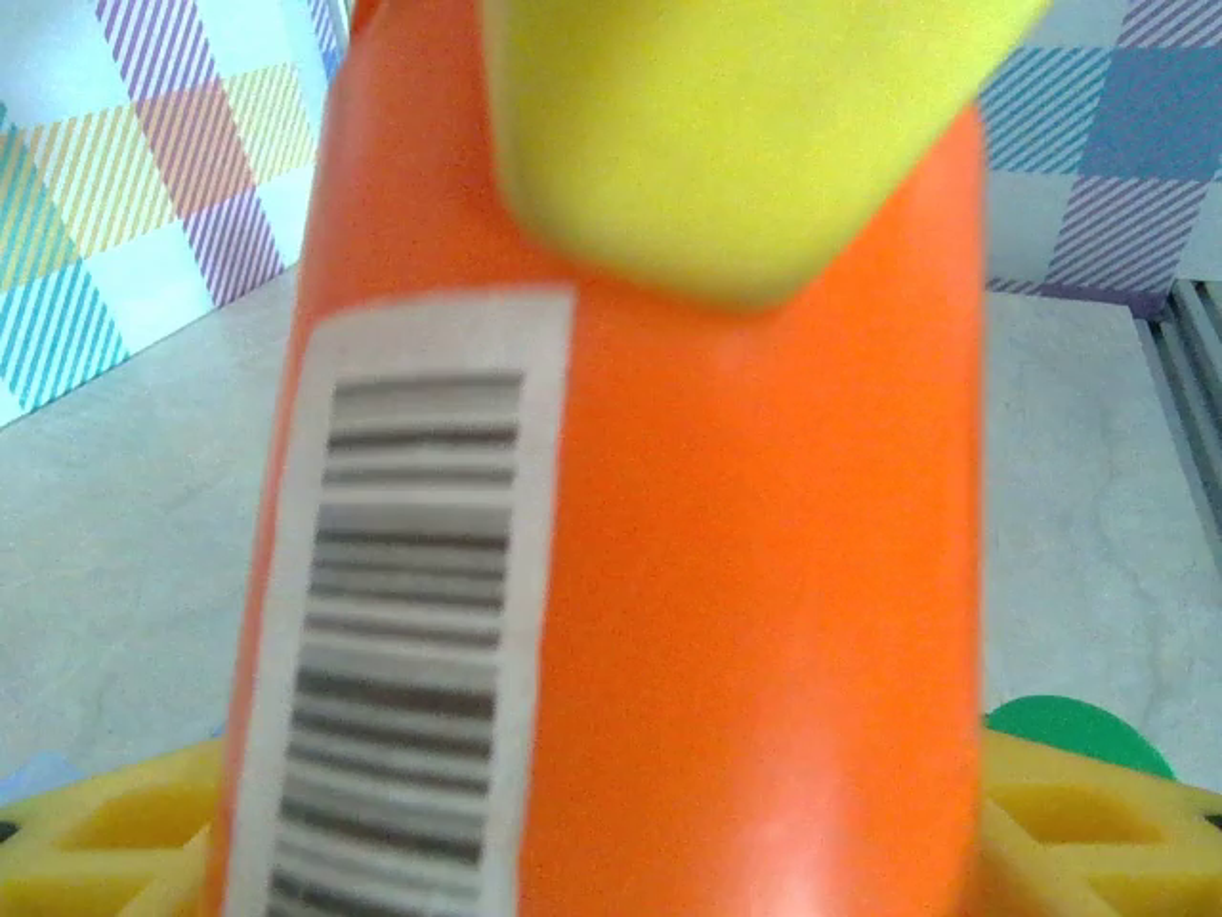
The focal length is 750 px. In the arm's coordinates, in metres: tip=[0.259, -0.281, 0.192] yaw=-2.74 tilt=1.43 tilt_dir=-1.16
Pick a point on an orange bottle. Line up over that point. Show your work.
Orange bottle: at (608, 639)
Going straight down, the gripper lands: below the image
Gap right in the image ≈ 0.003 m
Gap up in the image ≈ -0.026 m (measured in the arm's xy plane; from this camera angle, the point appears above the landing spot)
Image right, in the arm's axes = (cos(yaw), sin(yaw)) = (cos(-2.74), sin(-2.74)) = (-0.920, -0.391)
Image up, in the arm's axes = (-sin(yaw), cos(yaw)) = (0.391, -0.920)
Move = gap right × image right + gap up × image up = 0.003 × (-0.920, -0.391) + (-0.026) × (0.391, -0.920) = (-0.013, 0.023) m
New position = tip + move = (0.259, -0.281) + (-0.013, 0.023) = (0.246, -0.258) m
Distance to move = √((-0.013)² + 0.023²) = 0.026 m
Already lined up (within 0.02 m)? 0.026 ≥ 0.02, so no
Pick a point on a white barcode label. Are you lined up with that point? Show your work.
White barcode label: at (392, 705)
Going straight down, the gripper lands: below the image
Gap right in the image ≈ -0.011 m
Gap up in the image ≈ -0.027 m (measured in the arm's xy plane; from this camera angle, the point appears above the landing spot)
Image right, in the arm's axes = (cos(yaw), sin(yaw)) = (cos(-2.74), sin(-2.74)) = (-0.920, -0.391)
Image up, in the arm's axes = (-sin(yaw), cos(yaw)) = (0.391, -0.920)
Move = gap right × image right + gap up × image up = -0.011 × (-0.920, -0.391) + (-0.027) × (0.391, -0.920) = (0.000, 0.029) m
New position = tip + move = (0.259, -0.281) + (0.000, 0.029) = (0.259, -0.252) m
Distance to move = √(0.000² + 0.029²) = 0.029 m
Lined up (within 0.02 m)? 0.029 ≥ 0.02, so no
